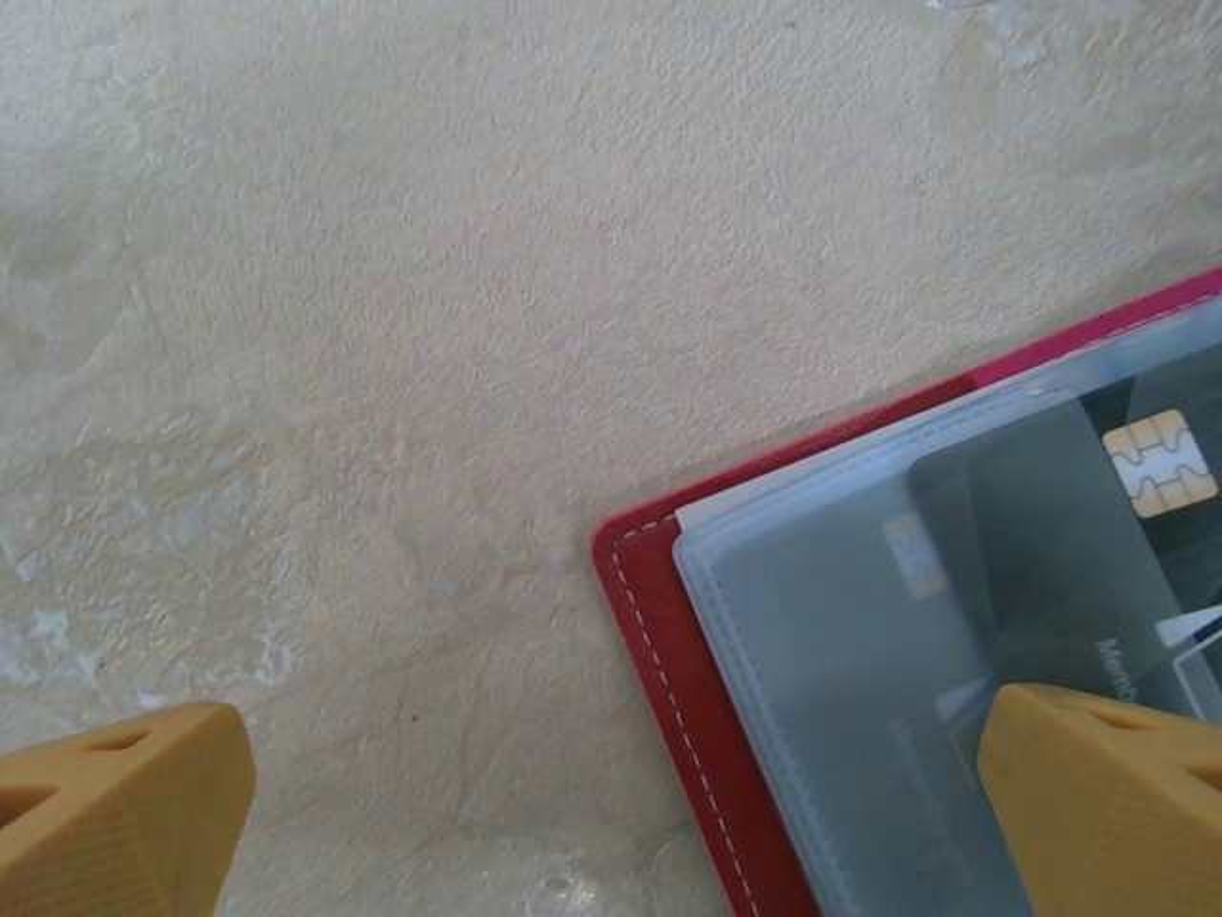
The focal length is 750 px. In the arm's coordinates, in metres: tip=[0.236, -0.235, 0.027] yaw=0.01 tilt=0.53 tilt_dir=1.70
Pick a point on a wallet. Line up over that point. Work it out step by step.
Wallet: at (766, 839)
Going straight down, the gripper lands at: (616, 697)
Offset right in the picture ≈ 0.021 m
Offset up in the picture ≈ -0.017 m
Picture right, in the arm's axes = (cos(yaw), sin(yaw)) = (cos(0.01), sin(0.01)) = (1.000, 0.010)
Picture up, in the arm's axes = (-sin(yaw), cos(yaw)) = (-0.010, 1.000)
Move = offset right × picture right + offset up × picture up = 0.021 × (1.000, 0.010) + (-0.017) × (-0.010, 1.000) = (0.021, -0.017) m
Goal = tip + move = (0.236, -0.235) + (0.021, -0.017) = (0.257, -0.252) m
Distance to move = √(0.021² + (-0.017)²) = 0.027 m
Lined up before the move (within 0.02 m)? 0.027 ≥ 0.02, so no
